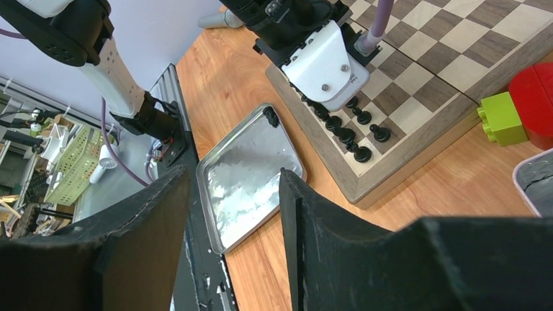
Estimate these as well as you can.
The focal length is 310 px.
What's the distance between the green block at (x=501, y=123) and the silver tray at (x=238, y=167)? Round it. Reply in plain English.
In the real scene, the green block at (x=501, y=123) and the silver tray at (x=238, y=167) are separated by 13 inches, point to point.
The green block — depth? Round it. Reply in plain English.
From where the picture was taken, the green block is about 9 inches away.
